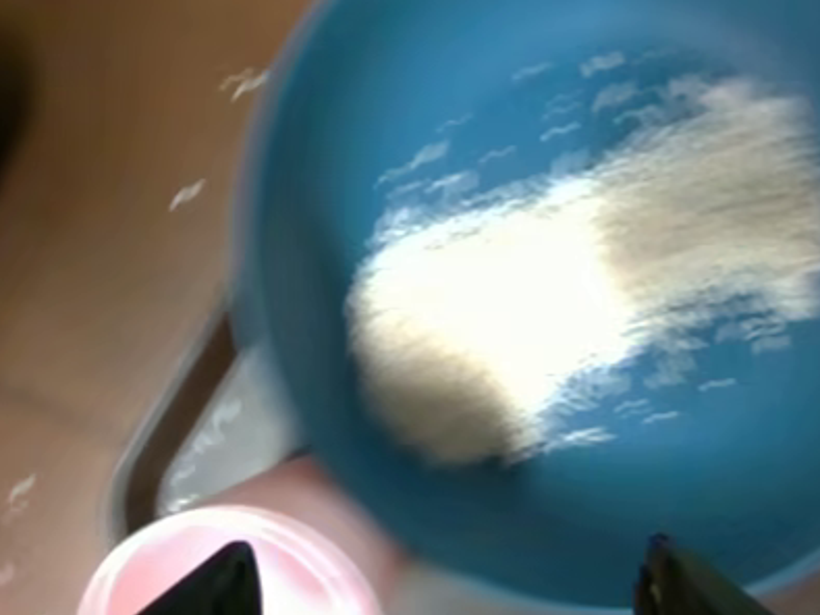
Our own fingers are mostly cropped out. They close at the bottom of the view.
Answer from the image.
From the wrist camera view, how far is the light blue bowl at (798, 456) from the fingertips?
Around 15.2 centimetres to the light blue bowl.
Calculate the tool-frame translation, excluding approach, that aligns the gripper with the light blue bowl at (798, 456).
Go 10.8 centimetres right and 4.1 centimetres down.
